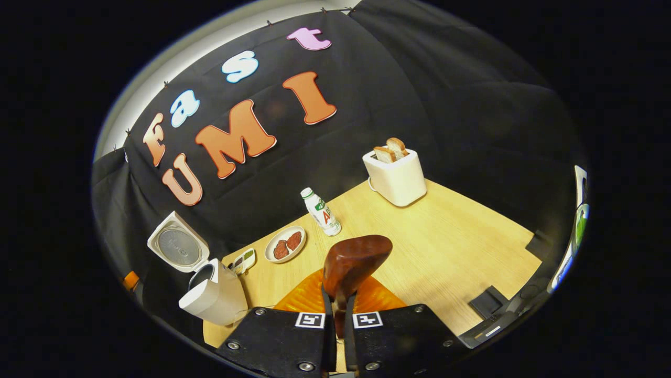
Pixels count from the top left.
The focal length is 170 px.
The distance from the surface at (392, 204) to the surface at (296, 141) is 514 mm.
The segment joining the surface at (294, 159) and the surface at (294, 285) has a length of 596 mm.
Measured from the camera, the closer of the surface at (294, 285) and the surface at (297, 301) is the surface at (297, 301).
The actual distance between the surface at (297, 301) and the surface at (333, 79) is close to 863 mm.
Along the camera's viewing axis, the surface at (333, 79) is 619 mm out.
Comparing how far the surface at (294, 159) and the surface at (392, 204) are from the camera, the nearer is the surface at (392, 204).
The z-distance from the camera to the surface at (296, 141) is 720 mm.
